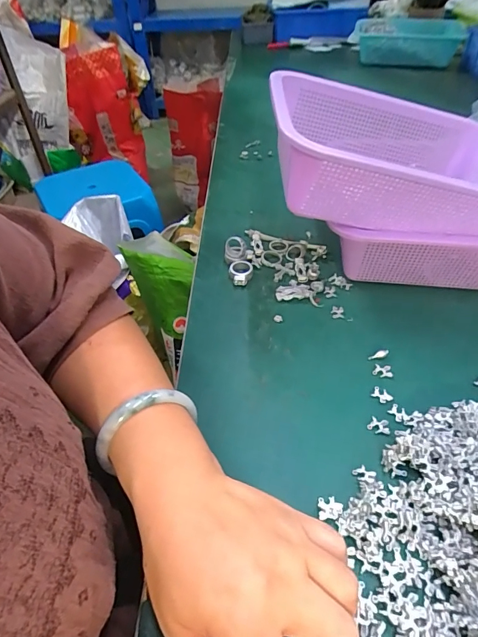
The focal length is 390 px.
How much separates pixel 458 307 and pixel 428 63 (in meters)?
0.953

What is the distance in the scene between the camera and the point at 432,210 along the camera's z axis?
0.335m

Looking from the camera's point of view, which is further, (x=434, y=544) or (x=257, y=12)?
(x=257, y=12)

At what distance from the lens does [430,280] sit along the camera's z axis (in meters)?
0.410

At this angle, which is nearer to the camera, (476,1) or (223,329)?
(223,329)

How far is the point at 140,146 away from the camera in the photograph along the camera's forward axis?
1.866 m

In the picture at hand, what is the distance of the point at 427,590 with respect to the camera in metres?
0.231

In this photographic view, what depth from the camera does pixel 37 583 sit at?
160 millimetres

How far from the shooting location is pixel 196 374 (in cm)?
33.7

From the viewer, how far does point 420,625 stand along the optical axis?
0.212 m

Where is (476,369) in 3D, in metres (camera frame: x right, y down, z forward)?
(0.210, 0.045, 0.346)

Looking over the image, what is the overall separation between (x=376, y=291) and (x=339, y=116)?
0.694ft

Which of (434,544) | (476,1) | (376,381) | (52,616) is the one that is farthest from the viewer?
(476,1)

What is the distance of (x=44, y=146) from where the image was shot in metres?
1.506

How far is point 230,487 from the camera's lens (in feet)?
0.726

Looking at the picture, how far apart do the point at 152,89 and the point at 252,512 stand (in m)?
2.607

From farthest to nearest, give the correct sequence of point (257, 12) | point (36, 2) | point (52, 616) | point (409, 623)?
point (36, 2) > point (257, 12) > point (409, 623) > point (52, 616)

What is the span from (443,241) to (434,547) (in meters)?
0.243

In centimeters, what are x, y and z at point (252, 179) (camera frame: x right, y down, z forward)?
(2.1, -21.3, 59.9)

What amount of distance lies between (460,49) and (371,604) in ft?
4.331

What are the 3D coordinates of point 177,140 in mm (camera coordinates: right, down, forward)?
(-236, -687, 1509)

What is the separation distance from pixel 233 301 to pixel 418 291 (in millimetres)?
200

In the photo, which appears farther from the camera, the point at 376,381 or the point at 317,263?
the point at 317,263
